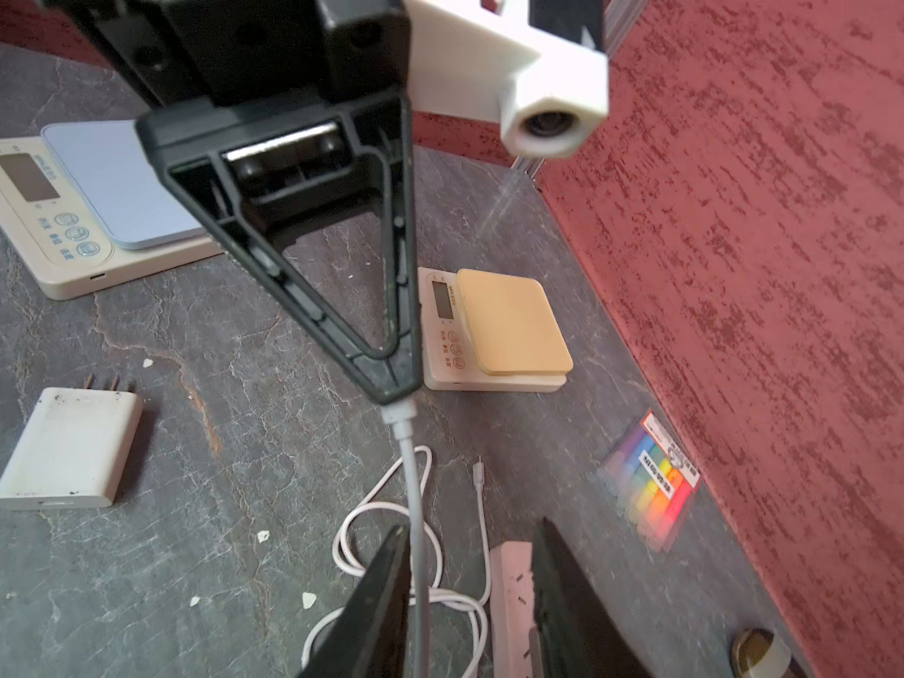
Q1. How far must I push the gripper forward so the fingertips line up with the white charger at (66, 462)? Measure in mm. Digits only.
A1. 93

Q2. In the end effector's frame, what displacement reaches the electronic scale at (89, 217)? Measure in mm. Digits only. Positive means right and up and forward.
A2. (-287, +32, +228)

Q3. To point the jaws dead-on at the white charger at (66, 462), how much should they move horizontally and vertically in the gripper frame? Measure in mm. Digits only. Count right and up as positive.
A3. (-221, -66)

